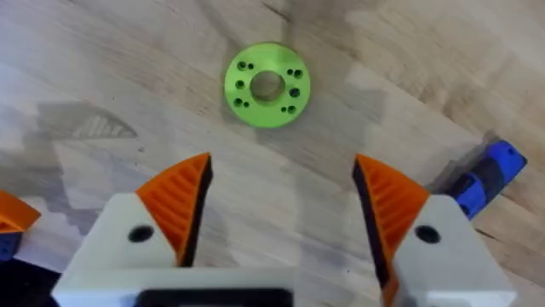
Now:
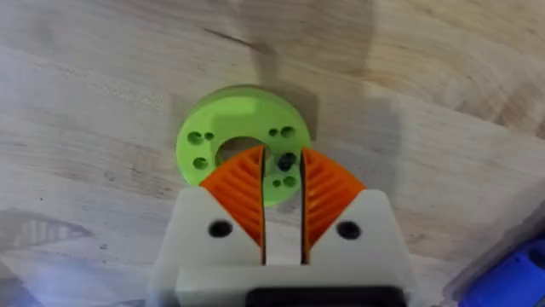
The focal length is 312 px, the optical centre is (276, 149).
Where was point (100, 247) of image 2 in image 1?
[138, 149]
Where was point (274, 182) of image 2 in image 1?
[282, 108]
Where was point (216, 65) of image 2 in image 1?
[263, 26]
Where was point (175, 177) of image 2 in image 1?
[214, 99]
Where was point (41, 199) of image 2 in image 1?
[113, 98]
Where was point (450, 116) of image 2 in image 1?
[393, 89]
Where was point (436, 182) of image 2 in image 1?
[381, 136]
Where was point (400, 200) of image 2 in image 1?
[357, 147]
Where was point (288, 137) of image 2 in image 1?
[297, 79]
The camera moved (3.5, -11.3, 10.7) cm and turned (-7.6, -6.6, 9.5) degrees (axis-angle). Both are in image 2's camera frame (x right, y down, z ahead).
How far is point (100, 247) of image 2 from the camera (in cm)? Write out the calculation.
In image 1: (138, 149)
Lens distortion: small
With the camera's turn undone = (138, 149) rotated by (7.6, 6.6, -9.5) degrees = (177, 128)
Parallax in y = 128 - 247 = -119 px
Pixels from centre = 128 - 149 = -21 px
Depth = (focal length * move down - pixels from centre * move ahead) / parallax = (312 * (-11.3) - (-21) * 10.7) / (-119) = (-3525.6 - (-224.7)) / (-119) = -3300.9 / (-119) = 27.7 cm
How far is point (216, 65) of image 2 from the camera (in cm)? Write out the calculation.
In image 1: (263, 26)
Lens distortion: small
With the camera's turn undone = (263, 26) rotated by (7.6, 6.6, -9.5) degrees = (274, -23)
Parallax in y = -23 - 65 = -88 px
Pixels from centre = -23 - 149 = -172 px
Depth = (focal length * move down - pixels from centre * move ahead) / parallax = (312 * (-11.3) - (-172) * 10.7) / (-88) = (-3525.6 - (-1840.4)) / (-88) = -1685.2 / (-88) = 19.2 cm
